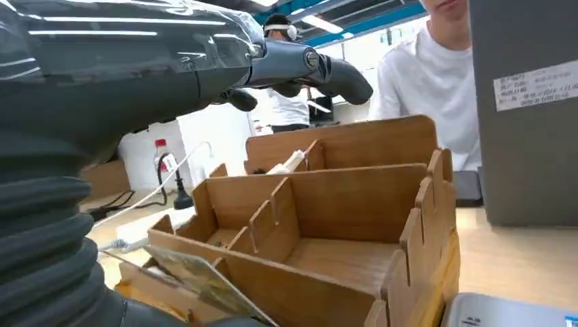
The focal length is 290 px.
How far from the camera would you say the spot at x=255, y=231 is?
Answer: about 18.1 cm
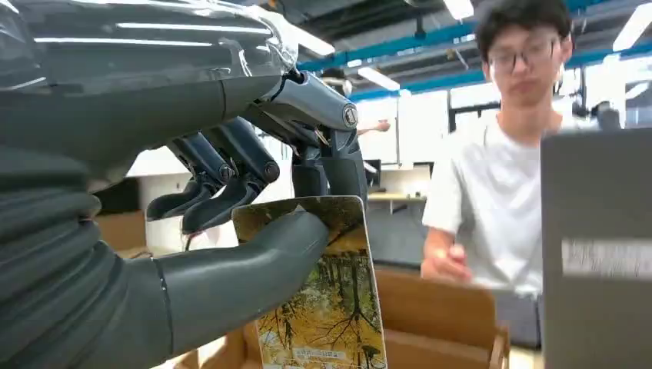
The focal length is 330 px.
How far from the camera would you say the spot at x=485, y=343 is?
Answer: about 21.5 cm
